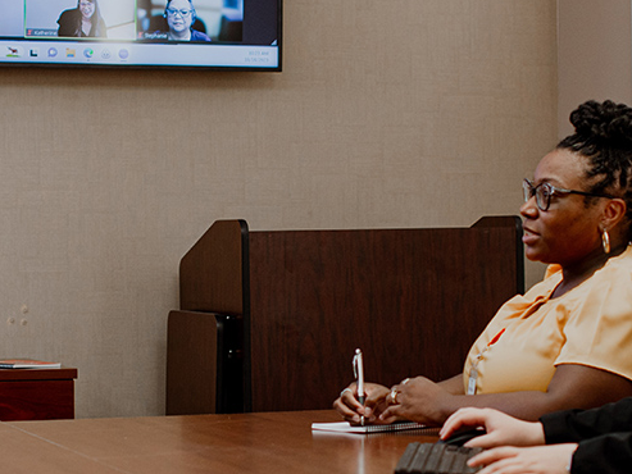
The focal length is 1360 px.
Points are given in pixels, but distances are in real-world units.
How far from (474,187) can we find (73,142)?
1392 millimetres

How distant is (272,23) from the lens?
4367mm

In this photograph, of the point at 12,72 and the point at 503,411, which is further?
the point at 12,72

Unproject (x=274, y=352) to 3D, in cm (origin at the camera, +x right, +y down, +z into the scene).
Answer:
(-11, 32, 374)

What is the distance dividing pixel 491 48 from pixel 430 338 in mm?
1315

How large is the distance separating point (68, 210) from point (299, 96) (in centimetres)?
86

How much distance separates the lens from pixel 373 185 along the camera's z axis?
4.60 meters

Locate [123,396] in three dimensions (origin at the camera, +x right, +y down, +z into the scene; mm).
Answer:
(-611, 509, 4307)

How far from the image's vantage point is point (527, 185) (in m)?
2.91

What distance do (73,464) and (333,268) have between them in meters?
1.72

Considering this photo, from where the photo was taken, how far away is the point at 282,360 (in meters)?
3.74

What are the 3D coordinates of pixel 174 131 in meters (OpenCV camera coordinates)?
(-0.45, -0.34, 4.34)

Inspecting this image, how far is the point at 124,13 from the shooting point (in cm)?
420

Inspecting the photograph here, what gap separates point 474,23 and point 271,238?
142cm

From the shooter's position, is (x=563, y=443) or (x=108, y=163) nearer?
(x=563, y=443)

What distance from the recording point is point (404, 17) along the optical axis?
464 cm

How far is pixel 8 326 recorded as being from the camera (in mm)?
4163

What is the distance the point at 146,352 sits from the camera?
432 centimetres

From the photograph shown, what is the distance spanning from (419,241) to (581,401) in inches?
57.5

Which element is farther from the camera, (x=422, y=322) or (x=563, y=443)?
(x=422, y=322)

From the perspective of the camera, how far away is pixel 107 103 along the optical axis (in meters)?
4.26
